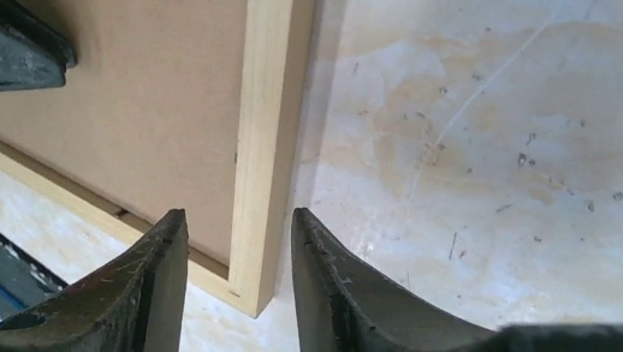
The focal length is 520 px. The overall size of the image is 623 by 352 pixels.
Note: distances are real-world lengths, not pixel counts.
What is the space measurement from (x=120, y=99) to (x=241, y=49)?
7.1cm

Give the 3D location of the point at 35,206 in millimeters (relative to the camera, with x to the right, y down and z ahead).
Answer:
(-175, 19, 312)

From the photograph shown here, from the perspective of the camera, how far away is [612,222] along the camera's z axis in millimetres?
152

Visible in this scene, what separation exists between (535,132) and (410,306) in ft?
0.282

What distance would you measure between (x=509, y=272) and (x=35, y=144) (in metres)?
0.234

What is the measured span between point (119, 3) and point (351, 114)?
0.101 m

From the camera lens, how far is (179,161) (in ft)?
0.706

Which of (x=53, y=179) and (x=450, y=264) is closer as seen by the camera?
(x=450, y=264)

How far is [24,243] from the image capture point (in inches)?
13.64

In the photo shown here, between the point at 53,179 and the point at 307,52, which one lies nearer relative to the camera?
the point at 307,52

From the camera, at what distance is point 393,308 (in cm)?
8.3

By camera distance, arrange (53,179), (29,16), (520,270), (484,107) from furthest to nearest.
(53,179), (29,16), (520,270), (484,107)

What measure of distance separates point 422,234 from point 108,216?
0.153 meters

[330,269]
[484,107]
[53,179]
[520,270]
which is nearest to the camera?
[330,269]

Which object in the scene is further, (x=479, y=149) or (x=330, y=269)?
(x=479, y=149)

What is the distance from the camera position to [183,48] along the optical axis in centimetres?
18.6

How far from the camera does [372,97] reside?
166 millimetres

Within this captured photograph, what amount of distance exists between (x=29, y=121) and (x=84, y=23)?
8.4 cm

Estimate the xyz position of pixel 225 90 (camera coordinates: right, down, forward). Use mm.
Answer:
(-32, -31, 186)

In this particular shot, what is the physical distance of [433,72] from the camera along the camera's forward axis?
0.153 m

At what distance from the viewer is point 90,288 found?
85 millimetres

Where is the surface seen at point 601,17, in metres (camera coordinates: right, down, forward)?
(0.068, -0.038, 0.128)

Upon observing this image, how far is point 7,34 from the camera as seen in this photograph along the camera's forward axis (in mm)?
175
